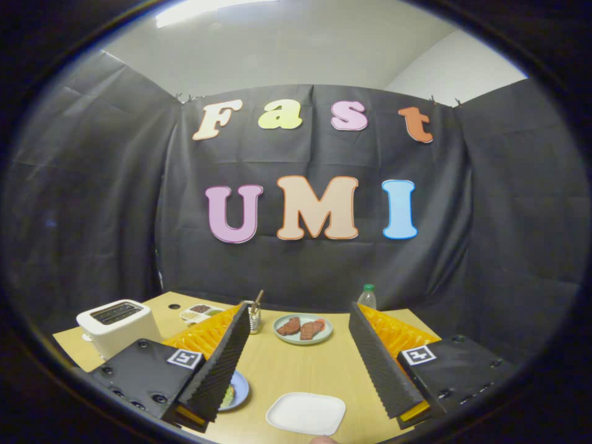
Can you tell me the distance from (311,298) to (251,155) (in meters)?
0.824

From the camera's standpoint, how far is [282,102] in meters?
0.930

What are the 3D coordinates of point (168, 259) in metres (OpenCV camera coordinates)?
(-0.679, 0.221, 0.899)

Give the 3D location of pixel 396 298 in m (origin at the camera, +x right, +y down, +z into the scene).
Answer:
(0.457, 0.397, 0.776)

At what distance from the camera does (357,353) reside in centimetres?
44.9

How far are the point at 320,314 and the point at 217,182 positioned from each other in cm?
83.3

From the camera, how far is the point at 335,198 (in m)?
0.862

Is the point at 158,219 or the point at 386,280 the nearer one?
the point at 386,280

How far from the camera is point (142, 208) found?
2.625 ft

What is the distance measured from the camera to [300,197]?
2.890 ft

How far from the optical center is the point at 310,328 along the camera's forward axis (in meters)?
0.578

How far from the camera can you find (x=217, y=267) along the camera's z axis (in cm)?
91.1

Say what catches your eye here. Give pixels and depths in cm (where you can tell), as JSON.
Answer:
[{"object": "divided dish", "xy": [201, 313], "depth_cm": 61.9}, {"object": "white rectangular tray", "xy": [306, 413]}, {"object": "clear bottle", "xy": [367, 298]}, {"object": "small metal holder", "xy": [255, 319], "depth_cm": 59.0}, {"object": "round green plate", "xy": [303, 328], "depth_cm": 57.8}, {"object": "blue plate", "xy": [238, 390]}]

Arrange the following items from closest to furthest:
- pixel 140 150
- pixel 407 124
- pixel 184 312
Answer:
1. pixel 184 312
2. pixel 140 150
3. pixel 407 124

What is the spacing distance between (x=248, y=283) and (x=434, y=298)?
931mm

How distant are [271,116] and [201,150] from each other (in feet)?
1.391

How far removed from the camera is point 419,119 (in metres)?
0.845
